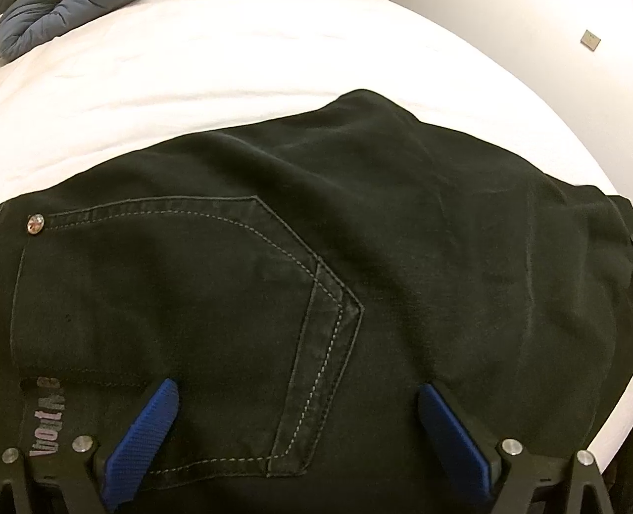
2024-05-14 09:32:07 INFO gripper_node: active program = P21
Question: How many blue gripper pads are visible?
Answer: There are two blue gripper pads.

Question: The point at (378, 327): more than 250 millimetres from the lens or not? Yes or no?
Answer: No.

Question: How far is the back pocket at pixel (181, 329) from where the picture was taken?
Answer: 111 millimetres.

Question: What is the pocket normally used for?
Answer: It is normally used for holding small personal items.

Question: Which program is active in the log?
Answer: The active program is P21.

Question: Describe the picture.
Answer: A dark garment with a stitched pocket lies on a white surface, with two blue-padded gripper fingers at the bottom edge.

